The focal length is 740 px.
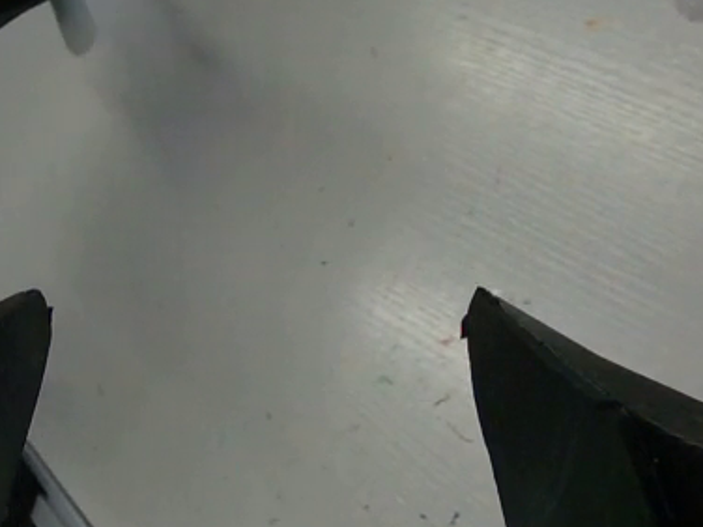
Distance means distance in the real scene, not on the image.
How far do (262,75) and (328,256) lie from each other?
11.4 cm

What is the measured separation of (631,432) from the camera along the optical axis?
0.086 meters

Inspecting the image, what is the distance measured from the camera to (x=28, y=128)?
1.821 ft

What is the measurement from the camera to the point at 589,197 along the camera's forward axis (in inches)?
12.16

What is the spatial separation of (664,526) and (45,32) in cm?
57.9

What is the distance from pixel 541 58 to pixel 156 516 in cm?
34.8

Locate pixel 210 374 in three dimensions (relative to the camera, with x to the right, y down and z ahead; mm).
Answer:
(-84, 65, 432)

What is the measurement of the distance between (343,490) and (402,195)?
151mm

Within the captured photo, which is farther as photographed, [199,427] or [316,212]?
[199,427]

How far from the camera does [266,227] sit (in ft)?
1.345

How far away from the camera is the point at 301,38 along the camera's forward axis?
398 mm

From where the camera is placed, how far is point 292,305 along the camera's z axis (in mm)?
398

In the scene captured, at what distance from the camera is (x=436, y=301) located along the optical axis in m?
0.348

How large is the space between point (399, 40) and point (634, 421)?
30.3 cm

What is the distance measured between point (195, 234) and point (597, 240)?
237 millimetres

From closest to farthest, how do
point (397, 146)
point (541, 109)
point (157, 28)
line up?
1. point (541, 109)
2. point (397, 146)
3. point (157, 28)

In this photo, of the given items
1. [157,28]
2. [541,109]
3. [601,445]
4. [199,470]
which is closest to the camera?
[601,445]

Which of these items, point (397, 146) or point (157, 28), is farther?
point (157, 28)

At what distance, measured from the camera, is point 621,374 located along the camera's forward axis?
0.106 metres

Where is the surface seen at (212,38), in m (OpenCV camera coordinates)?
(-0.086, -0.138, 0.438)

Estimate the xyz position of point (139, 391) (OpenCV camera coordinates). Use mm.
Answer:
(-137, 83, 469)

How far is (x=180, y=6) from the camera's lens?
1.492 ft

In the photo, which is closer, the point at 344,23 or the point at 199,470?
the point at 344,23
